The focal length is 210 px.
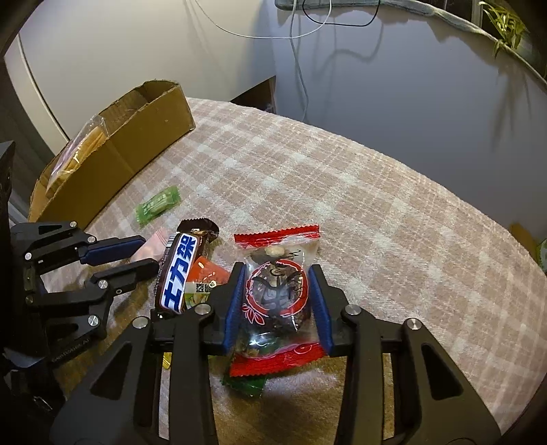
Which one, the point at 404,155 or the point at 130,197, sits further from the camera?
the point at 404,155

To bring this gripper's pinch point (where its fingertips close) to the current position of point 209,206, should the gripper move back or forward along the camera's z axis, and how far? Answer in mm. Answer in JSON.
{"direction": "forward", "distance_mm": 38}

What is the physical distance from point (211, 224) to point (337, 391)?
136 mm

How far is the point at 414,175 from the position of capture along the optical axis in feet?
0.535

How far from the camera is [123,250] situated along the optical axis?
134 millimetres

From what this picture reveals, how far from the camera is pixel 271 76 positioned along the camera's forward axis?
0.608m

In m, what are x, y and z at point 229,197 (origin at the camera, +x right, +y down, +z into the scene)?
(-0.037, -0.016, 0.170)

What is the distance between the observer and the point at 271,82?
64.3cm

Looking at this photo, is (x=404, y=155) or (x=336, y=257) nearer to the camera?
(x=336, y=257)

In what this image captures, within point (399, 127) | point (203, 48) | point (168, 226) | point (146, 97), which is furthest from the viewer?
point (399, 127)

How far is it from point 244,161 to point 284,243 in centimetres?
9.9

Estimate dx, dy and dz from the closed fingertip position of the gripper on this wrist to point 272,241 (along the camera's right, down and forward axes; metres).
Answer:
(-0.003, -0.021, 0.001)

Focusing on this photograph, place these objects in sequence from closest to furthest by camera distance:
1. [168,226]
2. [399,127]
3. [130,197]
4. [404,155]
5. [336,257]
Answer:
[336,257], [168,226], [130,197], [399,127], [404,155]

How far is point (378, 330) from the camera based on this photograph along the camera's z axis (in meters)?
0.062

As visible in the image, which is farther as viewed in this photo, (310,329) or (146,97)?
(146,97)

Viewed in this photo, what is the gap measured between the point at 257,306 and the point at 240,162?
0.444 feet

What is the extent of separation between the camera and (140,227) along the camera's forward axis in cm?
16.6

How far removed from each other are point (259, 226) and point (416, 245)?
0.118 metres

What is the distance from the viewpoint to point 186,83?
1.309ft

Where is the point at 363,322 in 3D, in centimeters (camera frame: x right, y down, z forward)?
(3.4, 4.0, 6.8)

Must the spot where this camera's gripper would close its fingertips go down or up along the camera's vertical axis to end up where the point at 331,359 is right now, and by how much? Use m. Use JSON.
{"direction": "down", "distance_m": 0.047}

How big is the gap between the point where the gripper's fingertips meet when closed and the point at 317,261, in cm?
2.7

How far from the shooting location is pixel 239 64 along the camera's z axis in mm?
483

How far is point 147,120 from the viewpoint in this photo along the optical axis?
179mm

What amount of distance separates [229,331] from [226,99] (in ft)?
1.983

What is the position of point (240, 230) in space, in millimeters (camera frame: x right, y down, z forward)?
(-26, 10, 153)

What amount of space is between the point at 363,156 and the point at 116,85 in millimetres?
451
